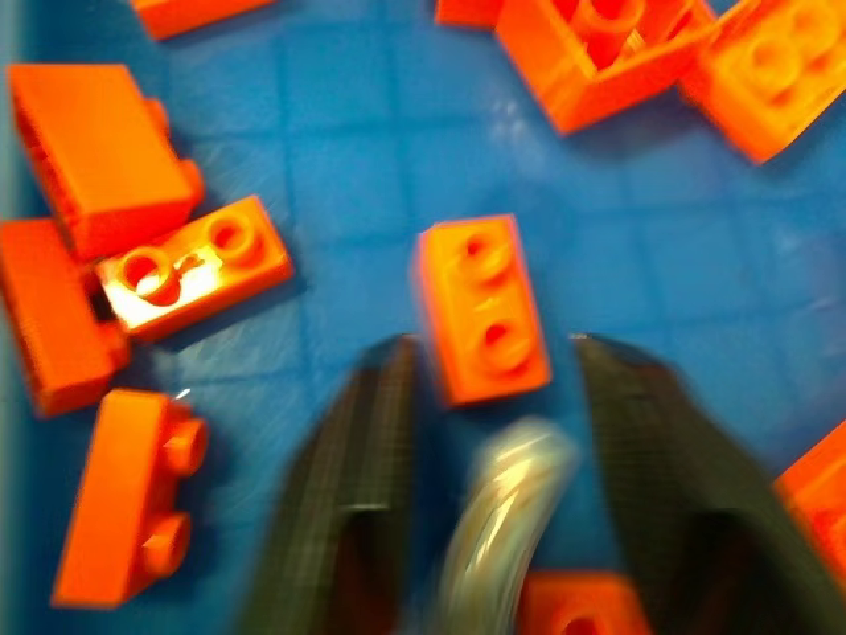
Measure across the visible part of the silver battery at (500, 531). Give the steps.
Physical size ≈ 1.3 cm
Opposite edges: (460, 517), (537, 545)
Apparent size = √((537 - 460)² + (545 - 517)²) = 82 px
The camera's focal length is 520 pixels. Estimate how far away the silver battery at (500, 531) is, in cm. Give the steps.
Depth = focal length × physical size / apparent size = 520 × 1.3 / 82 = 8.2 cm
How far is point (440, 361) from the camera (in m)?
0.10
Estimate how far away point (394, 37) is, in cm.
12.3
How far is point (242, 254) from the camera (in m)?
0.09
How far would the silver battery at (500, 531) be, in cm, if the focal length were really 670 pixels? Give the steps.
Depth = focal length × physical size / apparent size = 670 × 1.3 / 82 = 10.6 cm
